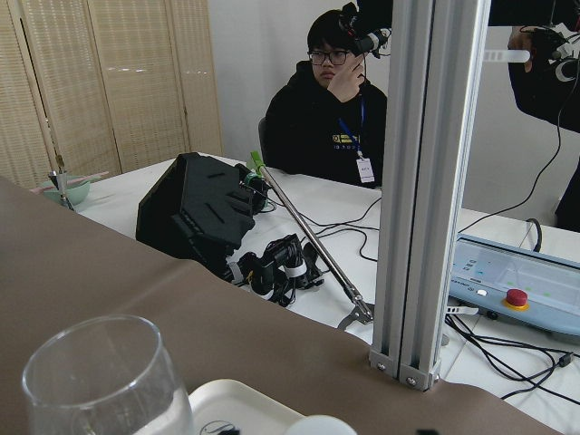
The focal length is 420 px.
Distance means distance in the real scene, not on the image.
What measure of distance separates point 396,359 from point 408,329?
42mm

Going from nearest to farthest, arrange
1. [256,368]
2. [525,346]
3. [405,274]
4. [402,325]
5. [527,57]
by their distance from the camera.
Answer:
[527,57] < [405,274] < [402,325] < [256,368] < [525,346]

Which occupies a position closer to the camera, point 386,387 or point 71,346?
point 71,346

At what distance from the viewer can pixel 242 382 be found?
1.435ft

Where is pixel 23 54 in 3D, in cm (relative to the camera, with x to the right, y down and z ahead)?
(-93.9, -56.6, 146.1)

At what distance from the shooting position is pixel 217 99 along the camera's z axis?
2501 millimetres

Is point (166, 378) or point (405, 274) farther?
point (405, 274)

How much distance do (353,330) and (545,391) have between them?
0.852 feet

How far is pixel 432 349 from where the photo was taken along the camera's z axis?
39.5 cm

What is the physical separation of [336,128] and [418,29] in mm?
998

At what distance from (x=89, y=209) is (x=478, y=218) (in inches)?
39.69

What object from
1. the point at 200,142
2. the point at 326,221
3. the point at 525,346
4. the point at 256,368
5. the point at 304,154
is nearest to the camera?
the point at 256,368

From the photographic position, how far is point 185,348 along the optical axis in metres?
0.487

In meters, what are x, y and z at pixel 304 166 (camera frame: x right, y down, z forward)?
(0.042, -0.163, 1.370)

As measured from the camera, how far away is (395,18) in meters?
0.313

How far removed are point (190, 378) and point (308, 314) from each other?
0.941 feet

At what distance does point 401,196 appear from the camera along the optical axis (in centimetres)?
36.1

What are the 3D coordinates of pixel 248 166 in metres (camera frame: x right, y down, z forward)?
(-0.120, -0.141, 1.187)

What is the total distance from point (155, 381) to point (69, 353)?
0.176 ft

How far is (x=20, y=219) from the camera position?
842 mm

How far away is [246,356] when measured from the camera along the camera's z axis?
0.472 metres

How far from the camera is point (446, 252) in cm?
35.5

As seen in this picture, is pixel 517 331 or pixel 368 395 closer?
pixel 368 395
